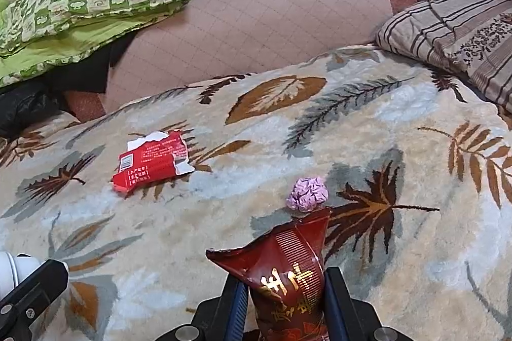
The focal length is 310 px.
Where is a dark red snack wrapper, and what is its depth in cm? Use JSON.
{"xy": [288, 290], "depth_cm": 10.6}
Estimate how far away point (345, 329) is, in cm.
8.3
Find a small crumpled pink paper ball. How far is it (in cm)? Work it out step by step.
Location: (309, 194)
Edge pixels: (286, 203), (325, 186)
Span in the image = √((325 - 286)² + (203 - 186)²) = 43 px
Physical span ≈ 3.6 cm
Distance = focal length × physical span / span in the image = 310 × 3.6 / 43 = 26.0 cm
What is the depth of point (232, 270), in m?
0.109
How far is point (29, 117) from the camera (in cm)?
42.6
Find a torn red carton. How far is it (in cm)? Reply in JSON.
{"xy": [154, 161], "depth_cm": 29.0}
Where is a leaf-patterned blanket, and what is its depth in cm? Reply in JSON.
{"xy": [440, 250], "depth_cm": 20.3}
